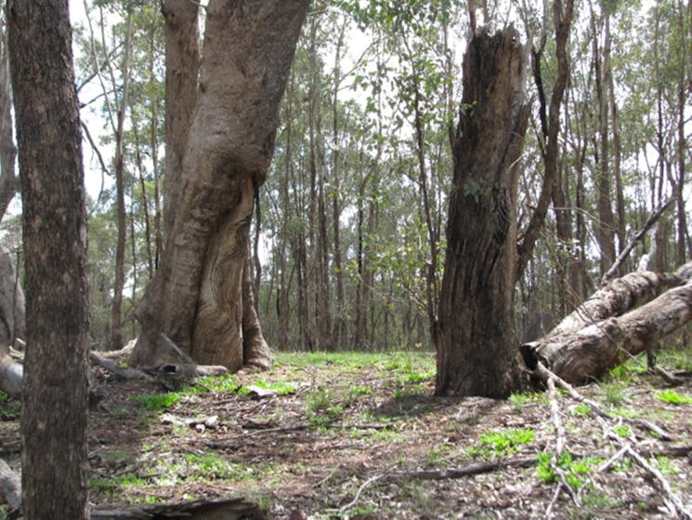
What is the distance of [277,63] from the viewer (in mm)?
7621

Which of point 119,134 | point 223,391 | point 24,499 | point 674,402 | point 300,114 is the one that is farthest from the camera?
point 300,114

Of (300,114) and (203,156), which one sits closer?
(203,156)

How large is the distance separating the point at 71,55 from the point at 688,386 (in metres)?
6.12

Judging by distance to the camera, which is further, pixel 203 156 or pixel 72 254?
pixel 203 156

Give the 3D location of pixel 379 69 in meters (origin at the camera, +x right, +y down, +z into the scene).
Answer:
(0.36, -2.07, 6.87)

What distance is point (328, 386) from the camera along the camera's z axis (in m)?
7.47

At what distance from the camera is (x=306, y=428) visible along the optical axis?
5574mm

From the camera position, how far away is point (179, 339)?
8.41 meters

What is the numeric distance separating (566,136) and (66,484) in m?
17.5

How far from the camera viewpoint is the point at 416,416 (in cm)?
557

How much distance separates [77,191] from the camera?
9.30 ft

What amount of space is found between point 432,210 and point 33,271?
7.15 m

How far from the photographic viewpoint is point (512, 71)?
237 inches

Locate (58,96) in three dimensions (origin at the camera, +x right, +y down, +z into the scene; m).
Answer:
(-1.27, -0.72, 2.79)

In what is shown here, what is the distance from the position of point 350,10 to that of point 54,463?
5810mm

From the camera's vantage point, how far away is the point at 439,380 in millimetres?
6215

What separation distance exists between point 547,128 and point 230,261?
4.34m

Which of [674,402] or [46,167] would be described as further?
[674,402]

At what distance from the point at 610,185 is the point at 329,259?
11928 millimetres

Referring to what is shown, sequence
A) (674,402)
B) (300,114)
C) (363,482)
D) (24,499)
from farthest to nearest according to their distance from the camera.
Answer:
(300,114) > (674,402) > (363,482) > (24,499)

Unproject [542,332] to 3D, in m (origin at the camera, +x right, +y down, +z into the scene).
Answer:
(2.56, 0.94, 8.23)

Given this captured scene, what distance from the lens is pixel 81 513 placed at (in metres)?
2.81
